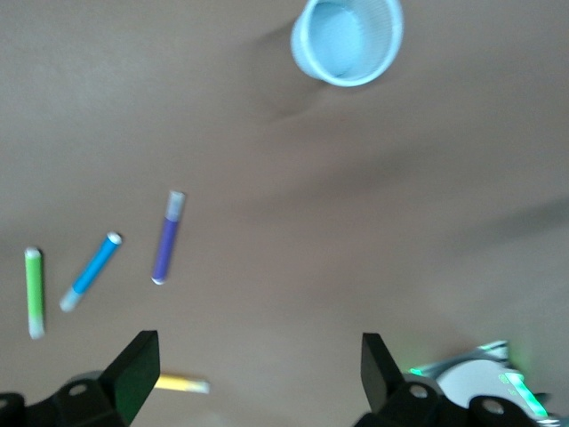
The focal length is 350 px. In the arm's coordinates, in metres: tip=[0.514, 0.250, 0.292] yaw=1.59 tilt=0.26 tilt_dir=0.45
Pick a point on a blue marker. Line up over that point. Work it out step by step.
Blue marker: pixel (92, 271)
Spot straight below the gripper: (250, 182)
Offset right in the picture ≈ -0.213 m
Offset up in the picture ≈ -0.110 m
Picture right, in the arm's axes = (cos(yaw), sin(yaw)) = (cos(1.59), sin(1.59)) = (-0.019, 1.000)
Picture up, in the arm's axes = (-sin(yaw), cos(yaw)) = (-1.000, -0.019)
Move = offset right × picture right + offset up × picture up = -0.213 × (-0.019, 1.000) + (-0.110) × (-1.000, -0.019) = (0.114, -0.211) m
New position = tip + move = (0.514, 0.250) + (0.114, -0.211) = (0.628, 0.039) m
Length of the move = √(0.114² + (-0.211)²) = 0.240 m
Lined up to begin with (within 0.02 m)? 0.240 ≥ 0.02, so no
